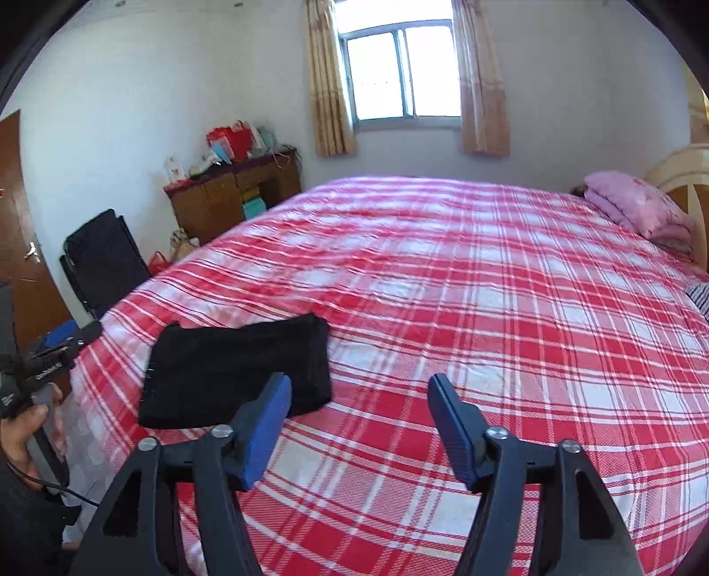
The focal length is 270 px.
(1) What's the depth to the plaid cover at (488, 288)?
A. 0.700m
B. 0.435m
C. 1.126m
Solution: B.
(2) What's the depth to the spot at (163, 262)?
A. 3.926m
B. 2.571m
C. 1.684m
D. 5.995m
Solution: C.
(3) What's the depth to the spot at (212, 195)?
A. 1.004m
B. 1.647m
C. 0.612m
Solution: B.
